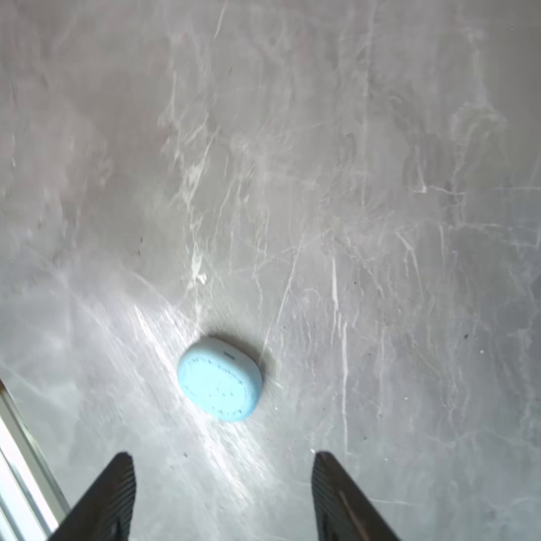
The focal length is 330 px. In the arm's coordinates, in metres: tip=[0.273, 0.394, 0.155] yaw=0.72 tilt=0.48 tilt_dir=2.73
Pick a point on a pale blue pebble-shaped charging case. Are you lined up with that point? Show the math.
Pale blue pebble-shaped charging case: pixel (219, 375)
Spot straight below the gripper: (262, 350)
Gap right in the image ≈ -0.025 m
Gap up in the image ≈ -0.010 m
Image right, in the arm's axes = (cos(yaw), sin(yaw)) = (cos(0.72), sin(0.72)) = (0.752, 0.659)
Image up, in the arm's axes = (-sin(yaw), cos(yaw)) = (-0.659, 0.752)
Move = gap right × image right + gap up × image up = -0.025 × (0.752, 0.659) + (-0.010) × (-0.659, 0.752) = (-0.012, -0.024) m
Goal = tip + move = (0.273, 0.394) + (-0.012, -0.024) = (0.261, 0.370) m
Length of the move = √((-0.012)² + (-0.024)²) = 0.027 m
Lined up (within 0.02 m)? 0.027 ≥ 0.02, so no
